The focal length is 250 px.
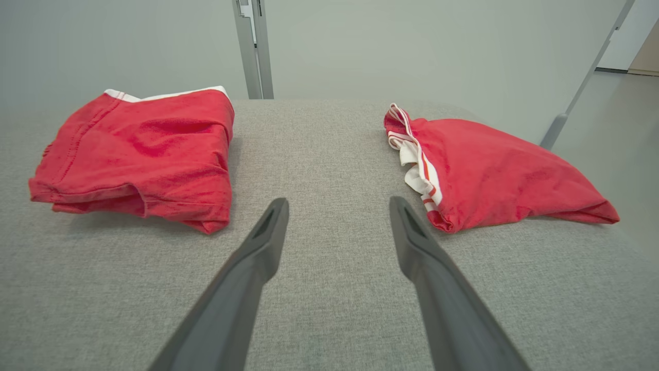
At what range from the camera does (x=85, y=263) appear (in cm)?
17.8

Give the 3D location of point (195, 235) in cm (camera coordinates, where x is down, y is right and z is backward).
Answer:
(4.1, -10.6, -20.1)

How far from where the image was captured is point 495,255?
0.207m

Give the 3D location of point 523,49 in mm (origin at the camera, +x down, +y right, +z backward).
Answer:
(-383, 552, -689)

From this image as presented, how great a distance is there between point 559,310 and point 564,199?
11.8cm

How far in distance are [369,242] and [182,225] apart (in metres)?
0.154

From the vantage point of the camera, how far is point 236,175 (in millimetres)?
255

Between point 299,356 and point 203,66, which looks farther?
point 203,66

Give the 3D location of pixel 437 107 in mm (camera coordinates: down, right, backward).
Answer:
(-135, 192, -440)

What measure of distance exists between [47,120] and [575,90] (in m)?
1.303

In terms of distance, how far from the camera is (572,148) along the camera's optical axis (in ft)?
3.419

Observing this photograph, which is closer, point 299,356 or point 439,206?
point 299,356

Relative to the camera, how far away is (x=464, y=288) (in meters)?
0.066

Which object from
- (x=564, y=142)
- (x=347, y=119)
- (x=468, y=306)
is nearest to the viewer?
(x=468, y=306)

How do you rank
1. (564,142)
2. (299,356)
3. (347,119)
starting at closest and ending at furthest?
(299,356) → (347,119) → (564,142)

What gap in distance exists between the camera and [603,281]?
19.7cm

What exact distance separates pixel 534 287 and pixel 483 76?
737 millimetres

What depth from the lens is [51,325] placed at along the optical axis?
0.144 metres

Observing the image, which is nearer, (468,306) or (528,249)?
(468,306)

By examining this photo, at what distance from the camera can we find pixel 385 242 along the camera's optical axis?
0.208m

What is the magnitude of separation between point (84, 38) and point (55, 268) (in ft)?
2.296

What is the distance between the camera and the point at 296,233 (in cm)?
20.9

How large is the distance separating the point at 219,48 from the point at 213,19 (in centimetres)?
6.4
